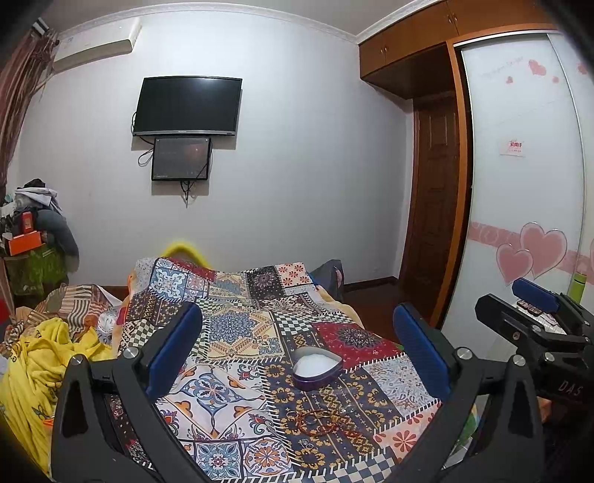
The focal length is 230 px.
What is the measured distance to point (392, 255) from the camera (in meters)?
2.279

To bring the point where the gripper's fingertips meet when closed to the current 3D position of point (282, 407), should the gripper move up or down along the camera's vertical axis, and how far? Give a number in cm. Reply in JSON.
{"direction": "down", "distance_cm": 24.3}

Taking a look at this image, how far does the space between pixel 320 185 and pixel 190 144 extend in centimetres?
101.9

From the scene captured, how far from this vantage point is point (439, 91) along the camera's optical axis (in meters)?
1.489

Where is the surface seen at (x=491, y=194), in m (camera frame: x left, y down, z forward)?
(-1.009, -0.236, 0.852)

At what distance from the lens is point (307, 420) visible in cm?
27.4

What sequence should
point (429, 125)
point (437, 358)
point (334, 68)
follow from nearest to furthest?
point (437, 358) → point (334, 68) → point (429, 125)

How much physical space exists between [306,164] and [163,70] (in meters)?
1.351

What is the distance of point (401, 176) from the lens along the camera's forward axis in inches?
82.29

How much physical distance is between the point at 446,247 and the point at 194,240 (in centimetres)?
202.9

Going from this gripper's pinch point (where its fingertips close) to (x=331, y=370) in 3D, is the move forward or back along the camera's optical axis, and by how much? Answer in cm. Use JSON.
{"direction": "forward", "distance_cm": 23.1}

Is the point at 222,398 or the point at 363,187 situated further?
the point at 363,187

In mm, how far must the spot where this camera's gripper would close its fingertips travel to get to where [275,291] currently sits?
803

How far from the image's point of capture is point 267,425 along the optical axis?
248 mm

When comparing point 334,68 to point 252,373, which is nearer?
point 252,373

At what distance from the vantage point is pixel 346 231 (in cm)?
195.7

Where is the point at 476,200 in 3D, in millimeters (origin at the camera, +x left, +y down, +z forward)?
(-970, -211, 945)

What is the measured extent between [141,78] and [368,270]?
2.605 metres

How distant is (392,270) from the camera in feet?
7.658

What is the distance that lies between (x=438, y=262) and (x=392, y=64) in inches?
68.86

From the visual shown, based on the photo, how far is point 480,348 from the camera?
845mm

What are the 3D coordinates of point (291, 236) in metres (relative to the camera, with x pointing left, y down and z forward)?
(0.049, -0.026, 1.763)

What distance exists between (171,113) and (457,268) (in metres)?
1.996

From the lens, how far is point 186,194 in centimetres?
139.7

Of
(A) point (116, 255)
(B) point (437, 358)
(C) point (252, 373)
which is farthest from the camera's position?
(A) point (116, 255)

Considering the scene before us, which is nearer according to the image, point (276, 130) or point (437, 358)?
point (437, 358)

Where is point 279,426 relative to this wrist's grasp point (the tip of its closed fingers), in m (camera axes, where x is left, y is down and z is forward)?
(0.027, 0.248, 0.128)
